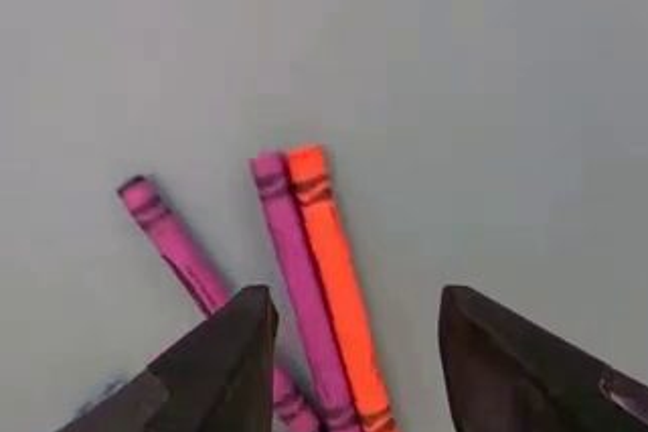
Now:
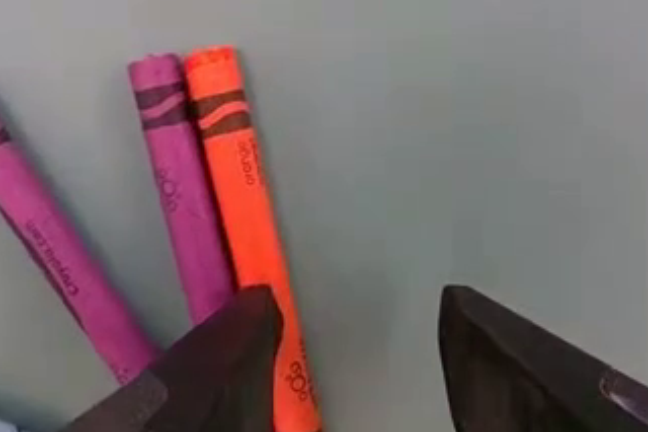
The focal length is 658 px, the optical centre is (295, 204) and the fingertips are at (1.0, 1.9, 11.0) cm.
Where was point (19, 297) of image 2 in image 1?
[176, 319]
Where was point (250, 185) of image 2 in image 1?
[335, 237]
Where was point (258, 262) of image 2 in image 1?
[339, 288]
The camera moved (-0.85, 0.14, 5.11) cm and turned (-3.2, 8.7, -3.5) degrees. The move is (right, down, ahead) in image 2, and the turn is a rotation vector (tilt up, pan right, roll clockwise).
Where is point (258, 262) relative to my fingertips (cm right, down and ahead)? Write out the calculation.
In image 1: (339, 288)
Lens distortion: small
With the camera's turn undone = (339, 288) rotated by (3.2, -8.7, 3.5) degrees = (235, 250)
Shift in x = 235 - 258 = -23 px
Pixels from centre = 235 - 295 = -60 px
Depth = (focal length · move right - pixels from centre · move ahead) / shift = (658 · (-0.85) - (-60) · 5.11) / (-23) = (-559.3 - (-306.6)) / (-23) = -252.7 / (-23) = 11.0 cm
Right of the camera = (x - centre x) · depth / focal length = (258 - 295) · 11.0 / 658 = -0.6 cm
Down from the camera = (y - centre y) · depth / focal length = (262 - 204) · 11.0 / 658 = 1.0 cm
From the fingertips = (right, down, depth) - fingertips = (-0.6, 1.0, 11.0) - (1.0, 1.9, 11.0) = (-1.6, -0.9, 0.0) cm
Would the fingertips close on that exact spot? yes
